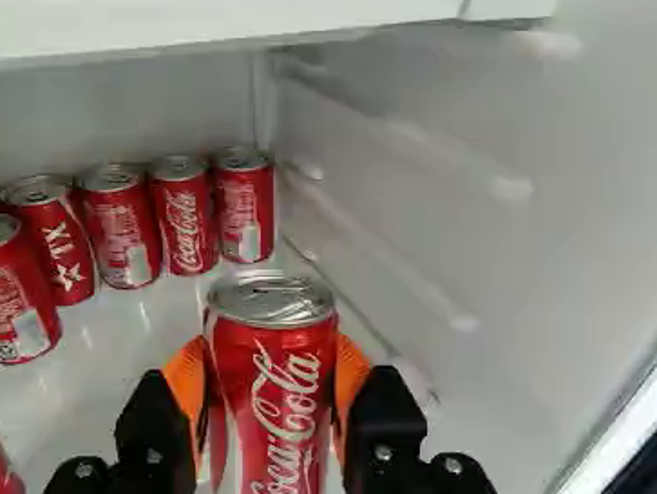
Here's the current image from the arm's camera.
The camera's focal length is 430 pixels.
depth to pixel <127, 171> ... 14 in
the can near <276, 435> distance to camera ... 7 in
